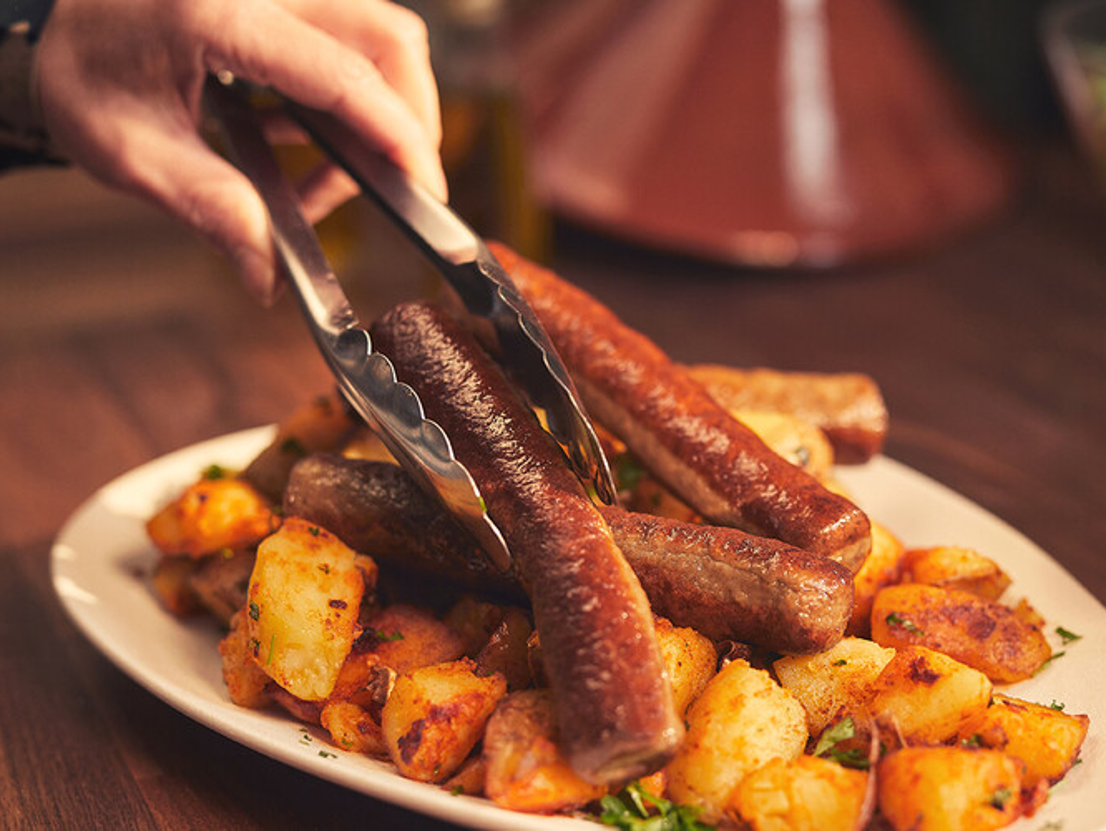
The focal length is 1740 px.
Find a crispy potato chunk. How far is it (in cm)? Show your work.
Pixel: (960, 630)
Opposite edges: (875, 604), (1048, 655)
Size in pixels = sqrt((1048 - 875)**2 + (655 - 604)**2) = 180 px
Real size ~ 4.4 cm
Distance = focal length * real size / size in pixels = 1740 * 4.4 / 180 = 42.5 cm
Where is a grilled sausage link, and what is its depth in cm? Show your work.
Pixel: (653, 550)
Opposite edges: (289, 496), (847, 610)
Size in pixels = sqrt((847 - 289)**2 + (610 - 496)**2) = 570 px
Real size ~ 13.2 cm
Distance = focal length * real size / size in pixels = 1740 * 13.2 / 570 = 40.3 cm
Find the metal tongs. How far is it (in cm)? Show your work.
Pixel: (356, 341)
Opposite edges: (216, 78), (608, 504)
Size in pixels = sqrt((608 - 216)**2 + (504 - 78)**2) = 579 px
Real size ~ 14.4 cm
Distance = focal length * real size / size in pixels = 1740 * 14.4 / 579 = 43.3 cm
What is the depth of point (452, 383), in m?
0.423
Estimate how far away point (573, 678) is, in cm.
36.7
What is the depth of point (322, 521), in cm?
43.5
